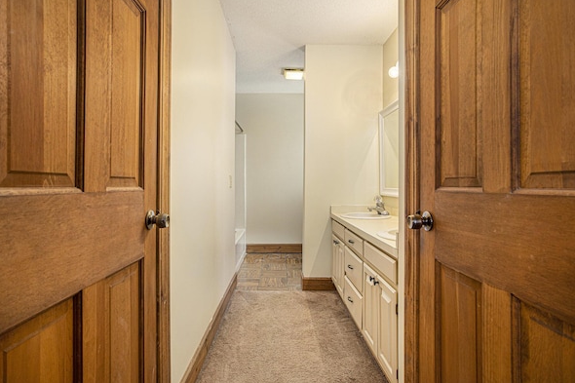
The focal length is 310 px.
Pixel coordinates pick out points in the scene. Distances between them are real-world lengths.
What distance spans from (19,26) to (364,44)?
3130mm

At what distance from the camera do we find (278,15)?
2.51 metres

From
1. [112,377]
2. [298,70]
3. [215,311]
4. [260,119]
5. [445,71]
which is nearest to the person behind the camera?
[112,377]

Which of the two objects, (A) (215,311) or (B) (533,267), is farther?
(A) (215,311)

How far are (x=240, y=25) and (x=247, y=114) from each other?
6.81 feet

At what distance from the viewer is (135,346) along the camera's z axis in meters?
0.86

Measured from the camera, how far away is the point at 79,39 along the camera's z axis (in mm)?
613

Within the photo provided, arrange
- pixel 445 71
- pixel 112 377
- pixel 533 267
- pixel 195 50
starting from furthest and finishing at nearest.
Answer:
pixel 195 50 > pixel 445 71 > pixel 112 377 > pixel 533 267

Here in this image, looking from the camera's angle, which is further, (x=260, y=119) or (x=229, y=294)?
(x=260, y=119)

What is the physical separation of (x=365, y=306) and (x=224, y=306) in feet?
3.90

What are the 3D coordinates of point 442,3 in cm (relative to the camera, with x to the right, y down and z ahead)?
(46, -55, 91)

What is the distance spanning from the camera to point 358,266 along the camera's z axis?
2110 millimetres

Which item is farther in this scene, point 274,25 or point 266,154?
point 266,154

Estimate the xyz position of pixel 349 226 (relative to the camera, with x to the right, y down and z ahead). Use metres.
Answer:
(0.47, 0.27, 2.33)

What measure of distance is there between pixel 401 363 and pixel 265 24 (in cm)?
267

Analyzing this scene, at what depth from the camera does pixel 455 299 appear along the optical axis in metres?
0.84

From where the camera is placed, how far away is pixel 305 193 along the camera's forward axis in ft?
10.3

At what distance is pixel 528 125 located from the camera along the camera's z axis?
611 mm

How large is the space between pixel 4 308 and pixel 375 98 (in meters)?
3.15

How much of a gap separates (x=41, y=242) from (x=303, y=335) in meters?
1.98

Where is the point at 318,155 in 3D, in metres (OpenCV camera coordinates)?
(0.31, -0.37, 3.12)

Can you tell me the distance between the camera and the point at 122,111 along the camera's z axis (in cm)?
79

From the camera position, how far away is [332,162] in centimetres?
313
